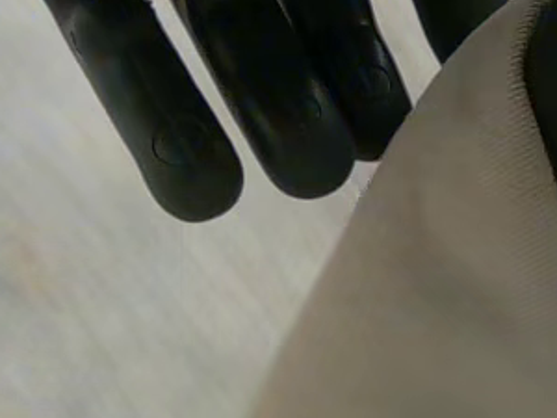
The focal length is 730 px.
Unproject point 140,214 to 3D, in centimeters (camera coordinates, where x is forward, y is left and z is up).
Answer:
(55.9, 10.0, -0.4)

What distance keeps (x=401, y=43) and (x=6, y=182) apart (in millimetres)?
318

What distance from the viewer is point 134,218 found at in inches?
21.98

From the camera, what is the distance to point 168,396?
0.55 metres

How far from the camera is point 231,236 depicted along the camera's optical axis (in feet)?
1.84

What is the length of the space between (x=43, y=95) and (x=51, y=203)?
8.0 cm

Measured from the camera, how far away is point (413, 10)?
0.59m

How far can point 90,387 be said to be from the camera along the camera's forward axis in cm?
54.2

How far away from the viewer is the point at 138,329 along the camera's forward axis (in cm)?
54.9

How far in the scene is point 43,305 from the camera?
21.53 inches

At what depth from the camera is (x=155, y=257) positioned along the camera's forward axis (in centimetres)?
55.6

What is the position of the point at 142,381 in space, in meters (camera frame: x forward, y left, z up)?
(0.545, 0.096, -0.124)

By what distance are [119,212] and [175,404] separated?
0.14 metres

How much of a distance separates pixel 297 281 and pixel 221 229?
6.9 cm

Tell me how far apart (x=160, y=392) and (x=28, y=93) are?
23.9cm

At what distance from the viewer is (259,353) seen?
553 mm

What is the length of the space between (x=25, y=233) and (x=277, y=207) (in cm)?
18.0

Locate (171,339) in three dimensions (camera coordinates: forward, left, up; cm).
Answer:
(55.0, 7.6, -9.5)
